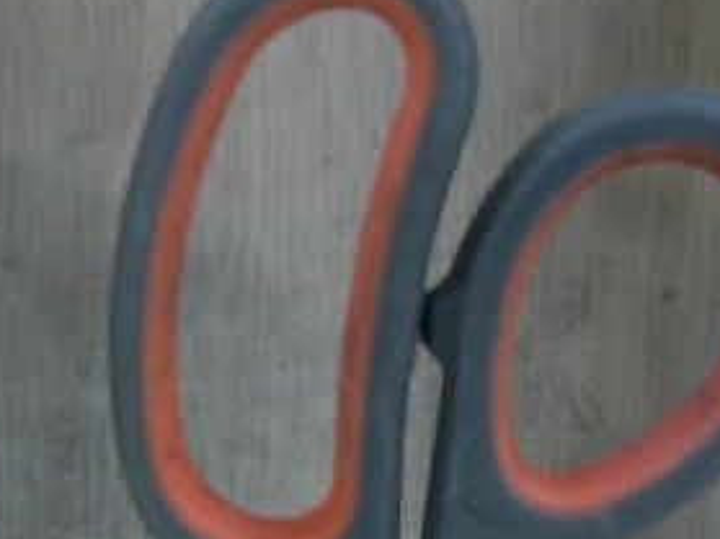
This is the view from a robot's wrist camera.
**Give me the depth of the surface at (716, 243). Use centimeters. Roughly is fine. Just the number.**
21

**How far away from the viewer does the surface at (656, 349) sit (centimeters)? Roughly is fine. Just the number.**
21

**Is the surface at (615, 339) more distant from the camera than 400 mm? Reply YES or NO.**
NO

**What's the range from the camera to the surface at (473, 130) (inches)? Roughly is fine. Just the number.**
8

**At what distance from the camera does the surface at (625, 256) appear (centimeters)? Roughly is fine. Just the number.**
21

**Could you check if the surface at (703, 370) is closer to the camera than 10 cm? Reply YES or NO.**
NO

